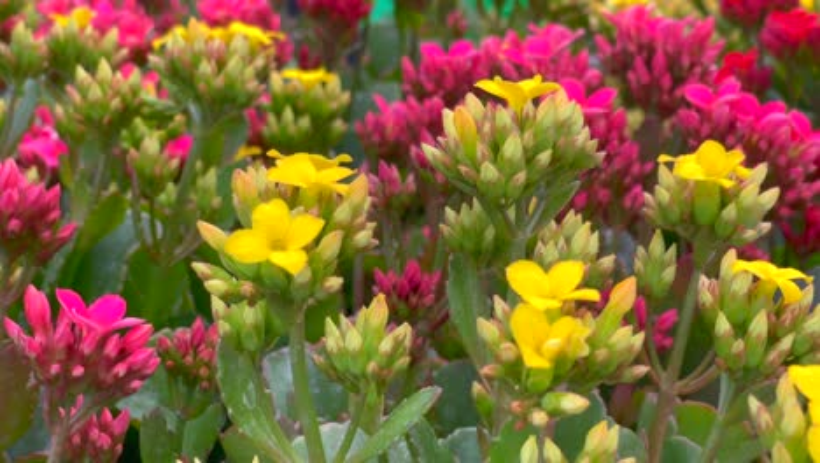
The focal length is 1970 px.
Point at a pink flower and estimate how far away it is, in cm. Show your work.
Position in the image: (659, 56)
Edge pixels: (598, 48), (713, 62)
Apparent span = √((713 - 598)² + (62 - 48)²) = 116 px
Actual span ≈ 2.6 cm
Distance from the camera = focal length × actual span / apparent span = 1970 × 2.6 / 116 = 44.2 cm
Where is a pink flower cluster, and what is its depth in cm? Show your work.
Position in the image: (496, 62)
Edge pixels: (403, 74), (586, 51)
Apparent span = √((586 - 403)² + (74 - 51)²) = 184 px
Actual span ≈ 3.9 cm
Distance from the camera = focal length × actual span / apparent span = 1970 × 3.9 / 184 = 41.8 cm
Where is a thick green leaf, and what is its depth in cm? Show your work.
Position in the image: (466, 304)
Edge pixels: (459, 255), (477, 363)
Apparent span = √((477 - 459)² + (363 - 255)²) = 109 px
Actual span ≈ 1.8 cm
Distance from the camera = focal length × actual span / apparent span = 1970 × 1.8 / 109 = 32.5 cm
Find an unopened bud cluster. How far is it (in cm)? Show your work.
Position in the image: (365, 349)
Edge pixels: (319, 369), (410, 328)
Apparent span = √((410 - 319)² + (369 - 328)²) = 100 px
Actual span ≈ 1.5 cm
Distance from the camera = focal length × actual span / apparent span = 1970 × 1.5 / 100 = 29.6 cm
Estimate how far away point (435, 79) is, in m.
0.42
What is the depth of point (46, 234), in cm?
34.4
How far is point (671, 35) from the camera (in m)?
0.43
